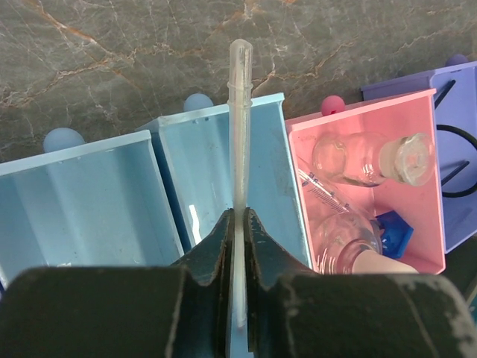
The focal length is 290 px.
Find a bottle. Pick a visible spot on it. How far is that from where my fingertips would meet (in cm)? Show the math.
Where the fingertips would meet: pixel (239, 216), depth ≈ 14.9 cm
Bottle: pixel (361, 159), depth ≈ 22.8 cm
Ahead = object depth - fingertip depth = 22.8 - 14.9 = 7.9 cm
Right of the fingertips ≈ 9.5 cm
Down from the fingertips ≈ -3.4 cm
Distance = sqrt(ahead^2 + right^2 + down^2) = sqrt(7.9^2 + 9.5^2 + (-3.4)^2) = 12.8 cm
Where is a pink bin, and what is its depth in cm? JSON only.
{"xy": [399, 115], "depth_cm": 26.3}
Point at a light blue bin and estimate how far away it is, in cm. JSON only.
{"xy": [86, 204], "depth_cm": 18.9}
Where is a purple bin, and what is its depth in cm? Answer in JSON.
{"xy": [456, 111], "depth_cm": 38.0}
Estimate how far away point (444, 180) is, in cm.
37.3
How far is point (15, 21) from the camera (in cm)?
16.7
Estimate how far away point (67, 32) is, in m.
0.179
